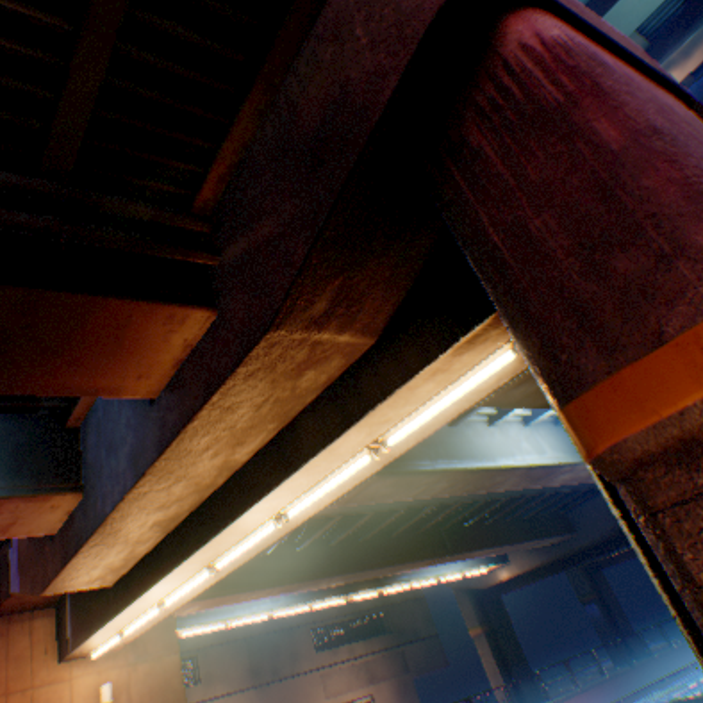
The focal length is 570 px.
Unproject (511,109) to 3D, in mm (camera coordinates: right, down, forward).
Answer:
(1166, -1814, 4248)

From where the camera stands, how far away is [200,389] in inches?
261

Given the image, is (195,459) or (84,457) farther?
(84,457)

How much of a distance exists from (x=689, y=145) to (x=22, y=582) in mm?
14579

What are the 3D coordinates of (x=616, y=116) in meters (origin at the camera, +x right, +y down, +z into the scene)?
(1.70, -1.54, 3.80)

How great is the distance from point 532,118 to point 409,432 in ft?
14.6

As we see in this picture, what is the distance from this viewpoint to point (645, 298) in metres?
3.54

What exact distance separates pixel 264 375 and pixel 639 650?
55.0 m

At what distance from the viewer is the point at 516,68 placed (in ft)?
13.9

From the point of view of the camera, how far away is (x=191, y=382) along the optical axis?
6819 millimetres

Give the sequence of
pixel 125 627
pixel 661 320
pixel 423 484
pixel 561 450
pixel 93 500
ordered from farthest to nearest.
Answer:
pixel 561 450
pixel 423 484
pixel 125 627
pixel 93 500
pixel 661 320

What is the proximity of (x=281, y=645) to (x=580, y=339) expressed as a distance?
47.3 m

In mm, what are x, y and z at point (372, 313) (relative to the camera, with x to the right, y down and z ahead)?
(183, -437, 6194)

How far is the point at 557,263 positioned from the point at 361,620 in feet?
173

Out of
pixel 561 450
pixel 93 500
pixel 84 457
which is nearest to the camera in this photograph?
pixel 93 500

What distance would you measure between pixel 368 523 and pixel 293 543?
11.7ft

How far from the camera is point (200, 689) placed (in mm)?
40123

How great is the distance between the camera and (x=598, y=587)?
52577 millimetres

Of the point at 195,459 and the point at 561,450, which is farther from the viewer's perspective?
the point at 561,450

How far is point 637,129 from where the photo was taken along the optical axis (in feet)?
12.3

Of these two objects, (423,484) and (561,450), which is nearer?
(423,484)

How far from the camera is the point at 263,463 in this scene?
26.8ft

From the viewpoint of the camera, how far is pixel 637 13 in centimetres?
2423
